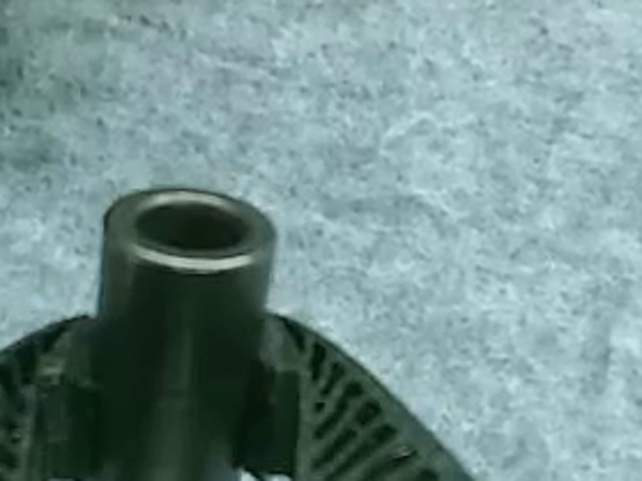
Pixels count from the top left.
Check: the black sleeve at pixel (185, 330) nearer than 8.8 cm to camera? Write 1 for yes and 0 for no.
0
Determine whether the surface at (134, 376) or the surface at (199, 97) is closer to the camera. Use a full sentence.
Of the surface at (134, 376) and the surface at (199, 97), the one in front from the camera's view is the surface at (134, 376).
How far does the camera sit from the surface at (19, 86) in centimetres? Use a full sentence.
Measured from the camera, the surface at (19, 86) is 17.6 cm away.
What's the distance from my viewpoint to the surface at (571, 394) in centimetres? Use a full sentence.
The image puts the surface at (571, 394) at a depth of 17.9 cm.
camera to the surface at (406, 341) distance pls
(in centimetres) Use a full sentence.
From the look of it, the surface at (406, 341) is 17.7 cm from the camera.
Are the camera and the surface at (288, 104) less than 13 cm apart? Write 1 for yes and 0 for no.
0
